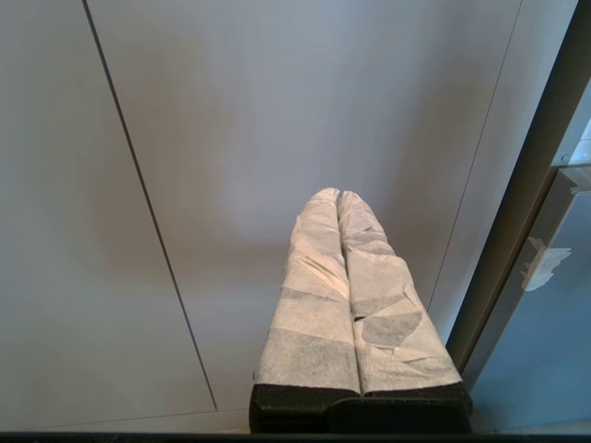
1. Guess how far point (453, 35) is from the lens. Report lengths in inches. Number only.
17.5
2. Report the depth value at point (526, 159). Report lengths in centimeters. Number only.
59.1
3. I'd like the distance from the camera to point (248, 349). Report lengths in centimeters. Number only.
80.0
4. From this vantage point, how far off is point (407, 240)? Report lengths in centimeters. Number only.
64.9
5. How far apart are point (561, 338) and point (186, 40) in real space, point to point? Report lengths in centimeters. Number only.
80.2
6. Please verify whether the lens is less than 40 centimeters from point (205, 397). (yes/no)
no
